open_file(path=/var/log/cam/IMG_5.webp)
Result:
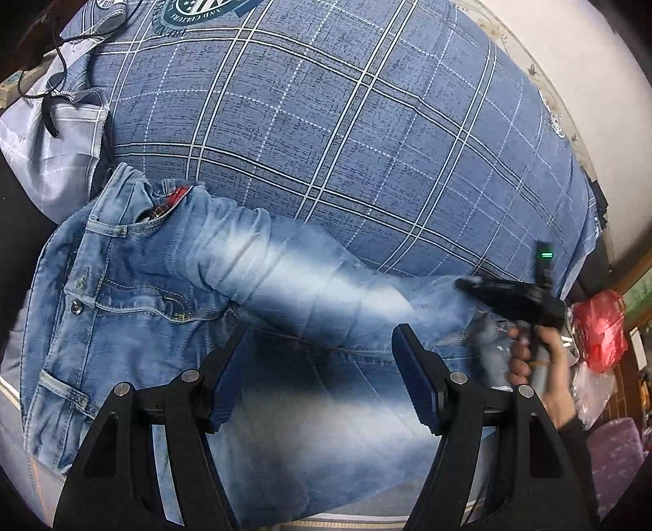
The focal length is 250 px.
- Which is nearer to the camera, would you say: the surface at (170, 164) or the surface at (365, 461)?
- the surface at (365, 461)
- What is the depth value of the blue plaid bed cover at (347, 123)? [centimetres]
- 25.8cm
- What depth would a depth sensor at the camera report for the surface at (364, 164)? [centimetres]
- 28.7cm
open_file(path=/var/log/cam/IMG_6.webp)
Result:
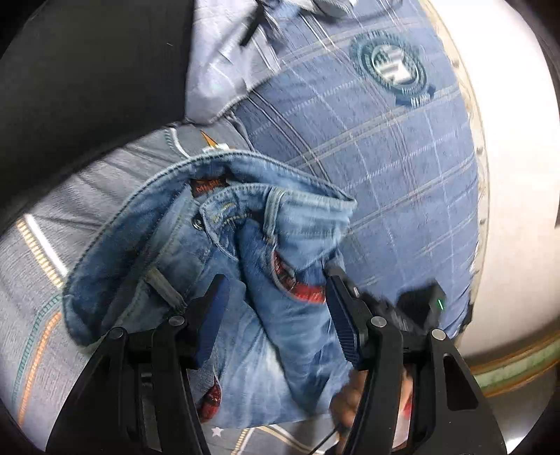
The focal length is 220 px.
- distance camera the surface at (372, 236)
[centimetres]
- 40.5cm
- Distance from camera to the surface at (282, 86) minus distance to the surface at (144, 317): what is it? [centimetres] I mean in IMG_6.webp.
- 16.0cm
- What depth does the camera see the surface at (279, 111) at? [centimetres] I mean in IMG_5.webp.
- 24.2cm
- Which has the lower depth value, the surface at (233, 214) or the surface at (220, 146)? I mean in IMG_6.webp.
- the surface at (233, 214)
